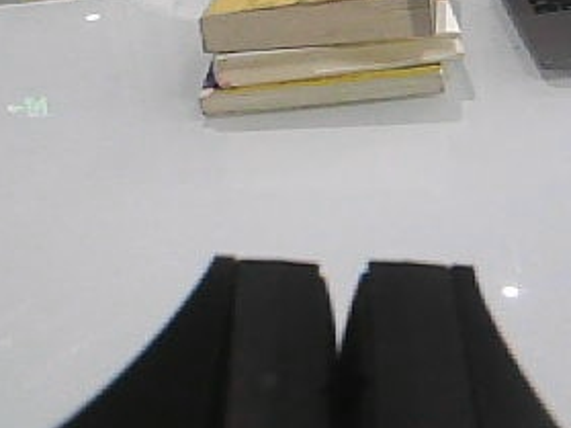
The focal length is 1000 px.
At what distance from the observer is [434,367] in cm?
9.5

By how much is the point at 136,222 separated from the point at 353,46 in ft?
0.59

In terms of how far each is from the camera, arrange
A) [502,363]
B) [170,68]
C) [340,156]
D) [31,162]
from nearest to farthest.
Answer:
[502,363], [340,156], [31,162], [170,68]

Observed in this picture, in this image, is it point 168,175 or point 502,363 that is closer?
point 502,363

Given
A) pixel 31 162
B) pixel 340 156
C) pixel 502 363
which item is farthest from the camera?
pixel 31 162

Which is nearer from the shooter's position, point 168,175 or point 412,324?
point 412,324

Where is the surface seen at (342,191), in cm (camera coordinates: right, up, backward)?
(3.0, 1.2, -53.0)

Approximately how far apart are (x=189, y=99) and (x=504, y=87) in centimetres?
20.7

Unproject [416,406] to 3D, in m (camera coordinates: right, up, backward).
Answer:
(0.011, -0.017, -0.089)

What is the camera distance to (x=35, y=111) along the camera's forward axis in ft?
2.25

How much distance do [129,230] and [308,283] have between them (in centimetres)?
42.3

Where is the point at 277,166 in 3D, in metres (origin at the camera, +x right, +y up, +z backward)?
(-0.005, 0.026, -0.564)

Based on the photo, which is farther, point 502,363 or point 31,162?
point 31,162

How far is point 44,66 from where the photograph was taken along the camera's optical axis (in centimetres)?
75.9

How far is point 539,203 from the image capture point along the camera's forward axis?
488 mm

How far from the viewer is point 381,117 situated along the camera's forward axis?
1.964 feet

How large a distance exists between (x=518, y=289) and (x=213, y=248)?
0.497 ft

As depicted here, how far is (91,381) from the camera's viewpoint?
42.4 centimetres

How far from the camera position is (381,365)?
0.10m

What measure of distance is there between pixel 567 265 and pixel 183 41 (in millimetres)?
414

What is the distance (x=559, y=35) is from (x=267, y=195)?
24.7 centimetres

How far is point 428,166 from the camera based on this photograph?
1.764 ft

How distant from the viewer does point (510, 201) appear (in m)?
0.49
